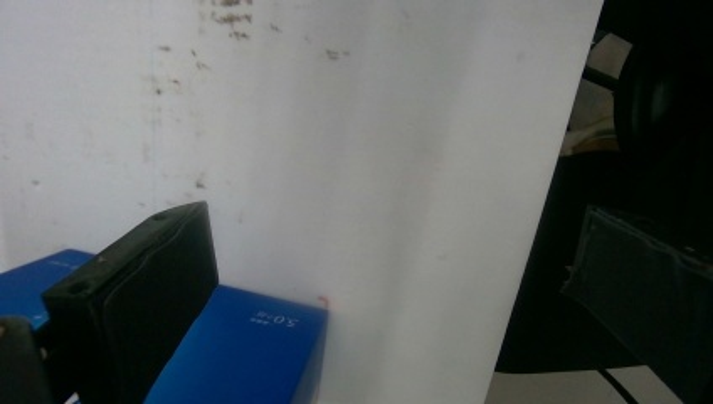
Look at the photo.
Q: Locate a blue box with one point. (Use 'unknown' if it's out of view.)
A: 244,354
